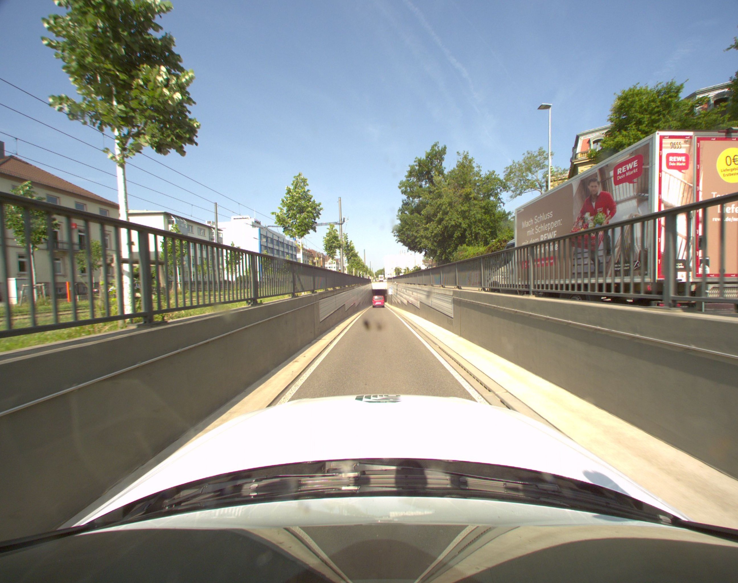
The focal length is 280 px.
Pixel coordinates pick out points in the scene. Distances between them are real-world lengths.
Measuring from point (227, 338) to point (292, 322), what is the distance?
298 centimetres

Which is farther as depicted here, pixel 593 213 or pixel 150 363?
pixel 593 213

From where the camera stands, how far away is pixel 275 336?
5.75m

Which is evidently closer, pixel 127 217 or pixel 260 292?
pixel 127 217

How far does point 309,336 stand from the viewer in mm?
8475

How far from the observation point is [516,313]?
214 inches

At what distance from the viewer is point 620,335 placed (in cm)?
310

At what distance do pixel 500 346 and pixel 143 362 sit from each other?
6.17 m

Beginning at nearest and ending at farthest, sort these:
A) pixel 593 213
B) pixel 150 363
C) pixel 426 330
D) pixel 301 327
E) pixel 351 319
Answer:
pixel 150 363
pixel 593 213
pixel 301 327
pixel 426 330
pixel 351 319

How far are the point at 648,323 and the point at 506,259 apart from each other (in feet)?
12.0

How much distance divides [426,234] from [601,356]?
39279mm

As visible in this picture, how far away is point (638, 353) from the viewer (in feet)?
9.50

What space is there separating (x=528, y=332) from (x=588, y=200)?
2882 millimetres

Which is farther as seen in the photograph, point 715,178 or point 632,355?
point 715,178

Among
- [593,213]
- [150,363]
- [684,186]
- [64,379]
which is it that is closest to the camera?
[64,379]

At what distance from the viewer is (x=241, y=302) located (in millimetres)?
4729

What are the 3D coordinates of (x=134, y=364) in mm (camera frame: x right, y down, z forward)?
(-2092, 644, 2411)

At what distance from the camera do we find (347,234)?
111 ft

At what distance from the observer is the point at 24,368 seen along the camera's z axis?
1.66 metres

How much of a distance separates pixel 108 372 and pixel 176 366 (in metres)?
0.74

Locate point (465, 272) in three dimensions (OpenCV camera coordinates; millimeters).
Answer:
(3060, -592, 9306)

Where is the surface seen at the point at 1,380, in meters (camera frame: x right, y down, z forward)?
(-2.11, 0.51, 1.56)

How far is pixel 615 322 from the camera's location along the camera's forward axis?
3176 millimetres
